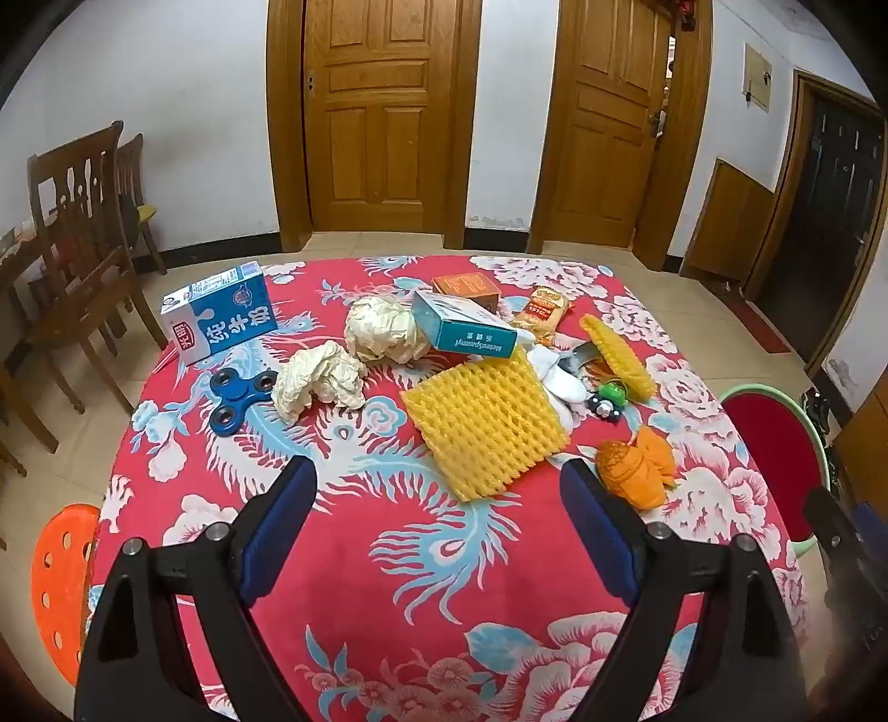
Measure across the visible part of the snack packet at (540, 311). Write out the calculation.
True size ≈ 3.6 cm
Endpoints: (527, 303), (559, 323)
Size in the image = √((559 − 527)² + (323 − 303)²) = 38 px
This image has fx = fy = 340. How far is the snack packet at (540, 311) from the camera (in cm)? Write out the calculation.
Distance = focal length × true size ÷ size in the image = 340 × 3.6 ÷ 38 = 32.2 cm
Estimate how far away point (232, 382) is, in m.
0.24
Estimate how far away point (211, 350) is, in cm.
27.5
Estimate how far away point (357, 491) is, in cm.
19.8
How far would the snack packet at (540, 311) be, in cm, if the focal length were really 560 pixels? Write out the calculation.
Distance = focal length × true size ÷ size in the image = 560 × 3.6 ÷ 38 = 53.1 cm
